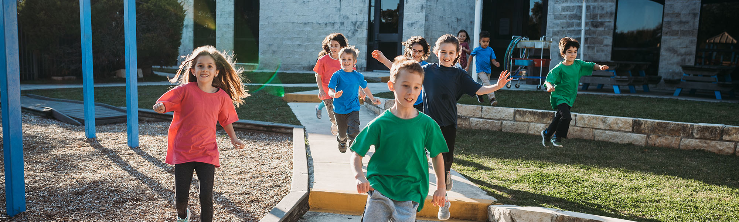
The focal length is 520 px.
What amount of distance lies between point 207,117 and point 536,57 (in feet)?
50.1

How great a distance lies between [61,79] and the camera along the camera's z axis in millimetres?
18312

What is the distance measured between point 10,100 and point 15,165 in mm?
499

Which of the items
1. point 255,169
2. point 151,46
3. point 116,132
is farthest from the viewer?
point 151,46

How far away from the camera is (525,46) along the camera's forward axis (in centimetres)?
1498

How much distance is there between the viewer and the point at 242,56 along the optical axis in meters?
24.6

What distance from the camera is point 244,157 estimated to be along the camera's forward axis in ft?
21.1

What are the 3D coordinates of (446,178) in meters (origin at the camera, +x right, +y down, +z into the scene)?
(0.68, 0.60, 4.59)

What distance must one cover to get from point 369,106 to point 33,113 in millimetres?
6514

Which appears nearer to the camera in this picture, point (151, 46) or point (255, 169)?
point (255, 169)

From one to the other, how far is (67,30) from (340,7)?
31.8 feet

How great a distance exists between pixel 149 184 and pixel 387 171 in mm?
3129

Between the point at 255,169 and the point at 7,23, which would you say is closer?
the point at 7,23

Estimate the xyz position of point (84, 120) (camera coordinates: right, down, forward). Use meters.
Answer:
(-4.61, 0.16, 8.38)

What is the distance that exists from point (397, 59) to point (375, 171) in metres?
0.72

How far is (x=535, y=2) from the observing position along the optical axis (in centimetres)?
1903

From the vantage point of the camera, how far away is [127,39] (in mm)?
6508

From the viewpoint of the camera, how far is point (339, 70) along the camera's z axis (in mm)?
6254

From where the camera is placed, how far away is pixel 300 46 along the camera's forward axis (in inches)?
870

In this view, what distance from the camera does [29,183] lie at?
16.1 feet

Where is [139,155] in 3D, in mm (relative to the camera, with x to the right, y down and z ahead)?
(-2852, 548, 6434)

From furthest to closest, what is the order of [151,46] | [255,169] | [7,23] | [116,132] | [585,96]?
[151,46]
[585,96]
[116,132]
[255,169]
[7,23]
